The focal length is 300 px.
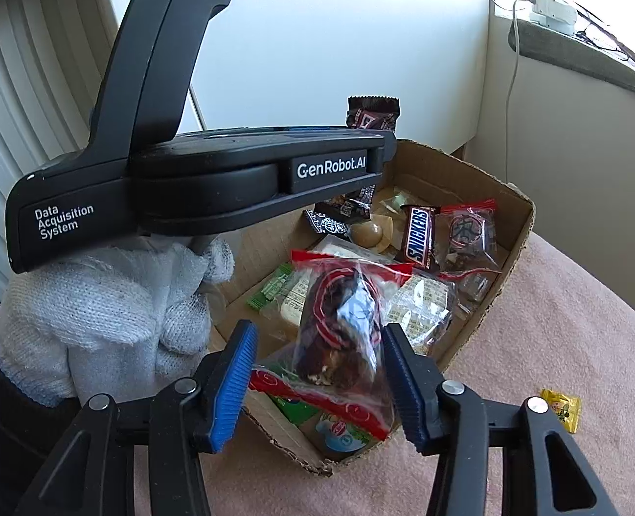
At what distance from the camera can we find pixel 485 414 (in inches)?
2.37

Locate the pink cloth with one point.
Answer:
(583, 325)

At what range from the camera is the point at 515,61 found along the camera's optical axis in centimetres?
42.2

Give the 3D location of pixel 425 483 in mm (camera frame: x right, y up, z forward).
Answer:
(68, -143, 141)

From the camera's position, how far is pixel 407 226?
250 mm

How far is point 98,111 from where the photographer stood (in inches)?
1.88

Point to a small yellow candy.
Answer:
(560, 409)

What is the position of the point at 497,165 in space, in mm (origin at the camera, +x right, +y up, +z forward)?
(434, 220, 608)

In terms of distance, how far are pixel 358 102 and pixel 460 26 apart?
429mm

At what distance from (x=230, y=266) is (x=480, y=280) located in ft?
0.624

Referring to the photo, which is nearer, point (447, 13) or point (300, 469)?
point (300, 469)

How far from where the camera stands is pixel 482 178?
236mm

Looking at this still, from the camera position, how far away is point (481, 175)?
0.234 m

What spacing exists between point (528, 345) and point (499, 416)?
17.4cm

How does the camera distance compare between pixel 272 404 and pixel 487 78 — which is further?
pixel 487 78

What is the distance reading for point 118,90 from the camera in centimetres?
4.9

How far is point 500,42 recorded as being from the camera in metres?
0.421

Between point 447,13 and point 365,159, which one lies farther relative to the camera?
point 447,13

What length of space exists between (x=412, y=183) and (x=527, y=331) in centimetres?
18.9
